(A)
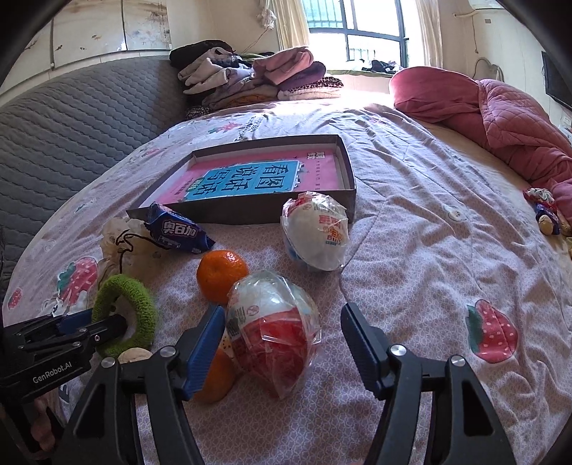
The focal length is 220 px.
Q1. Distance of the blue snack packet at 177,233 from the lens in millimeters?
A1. 182 millimetres

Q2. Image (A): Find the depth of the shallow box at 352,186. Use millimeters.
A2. 216 millimetres

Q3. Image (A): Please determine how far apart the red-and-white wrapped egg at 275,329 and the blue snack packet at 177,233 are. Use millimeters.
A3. 137 millimetres

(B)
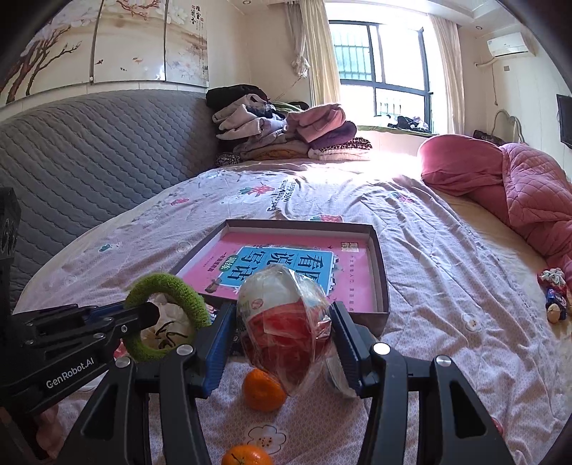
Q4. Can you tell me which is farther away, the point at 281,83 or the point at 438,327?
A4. the point at 281,83

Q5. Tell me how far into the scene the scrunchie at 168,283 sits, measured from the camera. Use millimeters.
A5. 143 millimetres

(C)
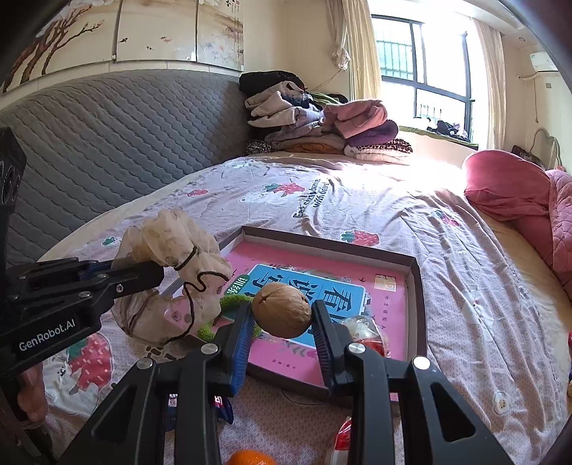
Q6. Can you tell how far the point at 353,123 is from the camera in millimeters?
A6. 968 millimetres

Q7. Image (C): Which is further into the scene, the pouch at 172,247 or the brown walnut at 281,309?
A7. the pouch

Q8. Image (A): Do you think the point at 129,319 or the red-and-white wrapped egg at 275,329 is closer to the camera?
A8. the red-and-white wrapped egg at 275,329

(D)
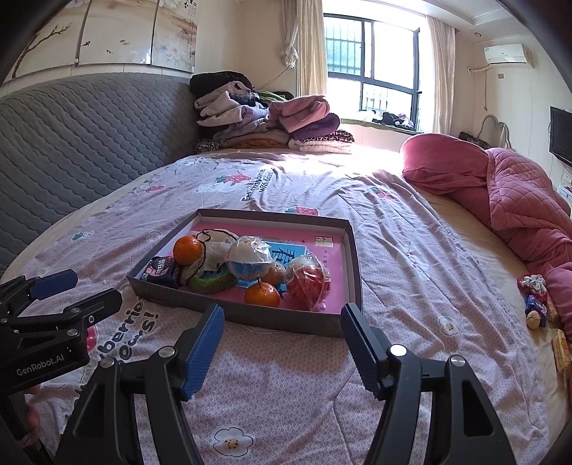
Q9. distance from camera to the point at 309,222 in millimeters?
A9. 400 millimetres

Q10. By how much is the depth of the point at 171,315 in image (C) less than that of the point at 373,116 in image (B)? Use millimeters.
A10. 2542 millimetres

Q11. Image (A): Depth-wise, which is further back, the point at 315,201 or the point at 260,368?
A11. the point at 315,201

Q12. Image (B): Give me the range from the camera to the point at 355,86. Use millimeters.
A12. 2518 millimetres

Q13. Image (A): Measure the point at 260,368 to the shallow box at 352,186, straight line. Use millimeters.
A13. 193 millimetres

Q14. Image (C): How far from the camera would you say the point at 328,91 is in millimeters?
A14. 2092 millimetres

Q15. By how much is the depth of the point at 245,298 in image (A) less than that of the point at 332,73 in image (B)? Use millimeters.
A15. 1785 millimetres

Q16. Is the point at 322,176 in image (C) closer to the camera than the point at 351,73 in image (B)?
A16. yes

